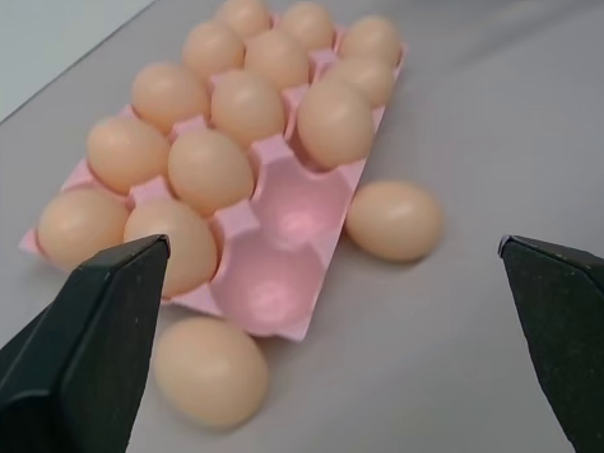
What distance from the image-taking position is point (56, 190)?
0.274 meters

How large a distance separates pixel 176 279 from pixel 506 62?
28.8cm

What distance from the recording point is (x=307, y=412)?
20.3 centimetres

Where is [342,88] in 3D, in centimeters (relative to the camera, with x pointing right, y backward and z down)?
(2.0, -25.5, -7.0)

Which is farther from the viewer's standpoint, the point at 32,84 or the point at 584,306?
the point at 32,84

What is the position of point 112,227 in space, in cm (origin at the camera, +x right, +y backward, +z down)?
(-8.2, -21.5, 0.0)

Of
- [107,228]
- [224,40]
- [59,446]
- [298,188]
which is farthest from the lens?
[224,40]

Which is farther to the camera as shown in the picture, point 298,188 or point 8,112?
point 8,112

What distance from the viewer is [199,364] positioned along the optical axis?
7.07 inches

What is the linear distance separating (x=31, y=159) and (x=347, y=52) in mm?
199

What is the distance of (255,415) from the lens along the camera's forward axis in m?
0.202

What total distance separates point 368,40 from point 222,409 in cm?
23.3

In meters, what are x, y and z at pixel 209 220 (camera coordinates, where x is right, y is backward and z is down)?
(-0.042, -0.228, -0.003)

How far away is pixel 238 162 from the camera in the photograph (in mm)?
239

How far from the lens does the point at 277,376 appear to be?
0.213 metres

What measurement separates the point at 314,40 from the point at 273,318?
18.7cm

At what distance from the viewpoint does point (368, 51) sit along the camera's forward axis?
1.010ft

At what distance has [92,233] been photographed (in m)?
0.210

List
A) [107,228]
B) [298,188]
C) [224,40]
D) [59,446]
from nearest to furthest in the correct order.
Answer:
1. [59,446]
2. [107,228]
3. [298,188]
4. [224,40]

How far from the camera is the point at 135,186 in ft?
0.771

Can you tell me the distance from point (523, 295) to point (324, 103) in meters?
0.170

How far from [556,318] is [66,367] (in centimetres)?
7.7

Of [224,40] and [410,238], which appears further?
[224,40]
